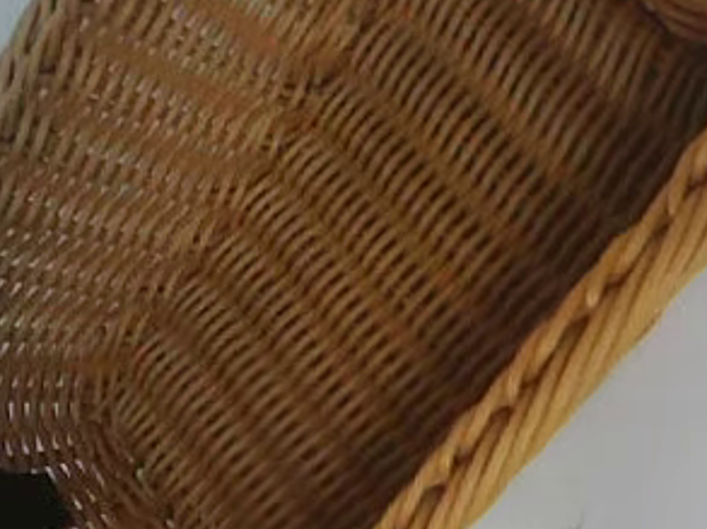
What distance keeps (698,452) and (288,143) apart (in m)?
0.158

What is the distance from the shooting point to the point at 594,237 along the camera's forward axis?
311 millimetres

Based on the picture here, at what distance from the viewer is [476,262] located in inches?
13.16

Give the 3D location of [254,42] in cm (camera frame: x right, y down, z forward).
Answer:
(-2.8, -6.3, 36.6)

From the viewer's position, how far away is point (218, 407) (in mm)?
388

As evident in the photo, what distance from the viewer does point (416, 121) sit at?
35.2cm

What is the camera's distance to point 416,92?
353mm

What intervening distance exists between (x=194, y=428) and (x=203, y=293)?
43 mm

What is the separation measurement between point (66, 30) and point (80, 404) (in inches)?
4.90

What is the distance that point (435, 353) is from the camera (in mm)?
341

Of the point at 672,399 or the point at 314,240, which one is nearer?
the point at 672,399

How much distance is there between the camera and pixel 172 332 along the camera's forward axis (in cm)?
39.7

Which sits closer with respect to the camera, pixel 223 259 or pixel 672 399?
pixel 672 399

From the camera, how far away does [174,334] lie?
1.301 ft

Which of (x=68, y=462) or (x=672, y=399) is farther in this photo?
(x=68, y=462)

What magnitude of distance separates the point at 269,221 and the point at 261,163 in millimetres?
18

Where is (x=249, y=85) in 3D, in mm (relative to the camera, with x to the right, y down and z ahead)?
(-30, -52, 373)

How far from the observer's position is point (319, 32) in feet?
1.211

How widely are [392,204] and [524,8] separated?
65mm

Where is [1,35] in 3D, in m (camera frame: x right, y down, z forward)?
(-0.128, -0.083, 0.482)
